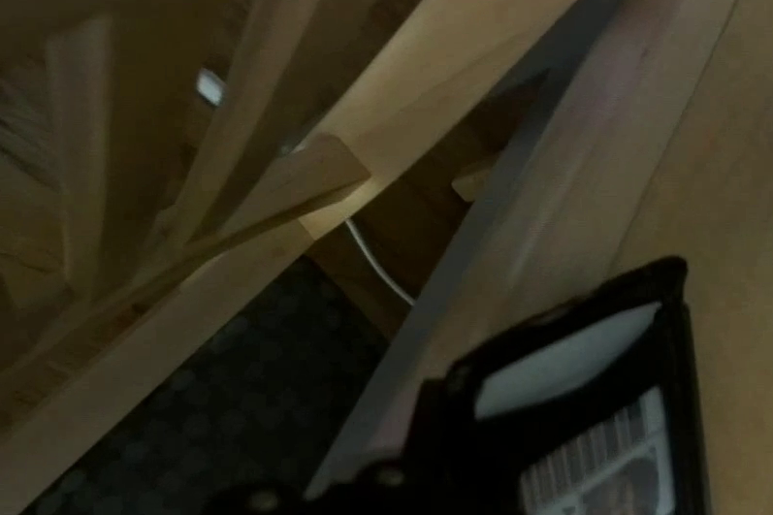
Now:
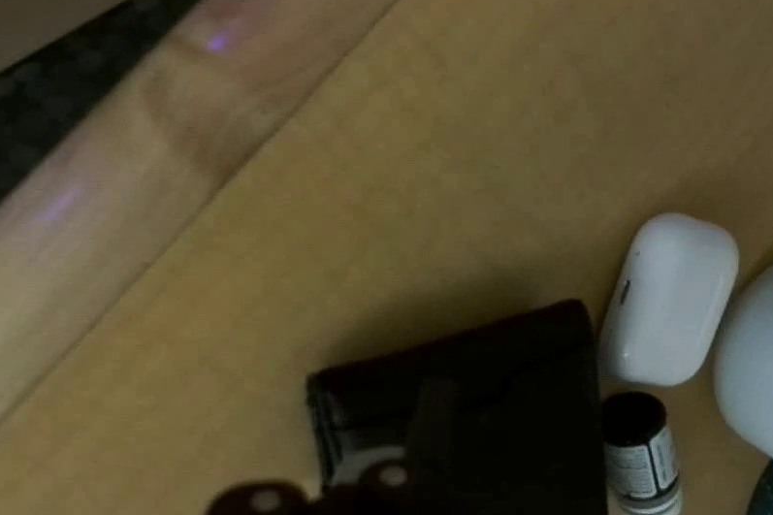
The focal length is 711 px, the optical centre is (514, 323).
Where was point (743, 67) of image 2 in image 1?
out of view
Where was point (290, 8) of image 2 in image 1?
hidden
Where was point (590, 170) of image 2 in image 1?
[729, 485]
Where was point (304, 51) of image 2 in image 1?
hidden
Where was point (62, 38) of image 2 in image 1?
[109, 441]
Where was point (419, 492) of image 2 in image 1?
on the gripper
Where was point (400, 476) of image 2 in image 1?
on the gripper
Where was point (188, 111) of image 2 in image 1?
out of view
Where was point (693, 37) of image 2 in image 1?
out of view
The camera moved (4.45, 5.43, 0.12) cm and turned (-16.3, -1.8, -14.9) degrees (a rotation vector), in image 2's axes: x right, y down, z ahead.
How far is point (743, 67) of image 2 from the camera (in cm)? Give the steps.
Same point in image 1: out of view, so can't triangulate
Estimated depth ~ 25.8 cm
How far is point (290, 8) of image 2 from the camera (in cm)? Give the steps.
Same point in image 1: hidden, so can't triangulate
Estimated depth ~ 17.0 cm
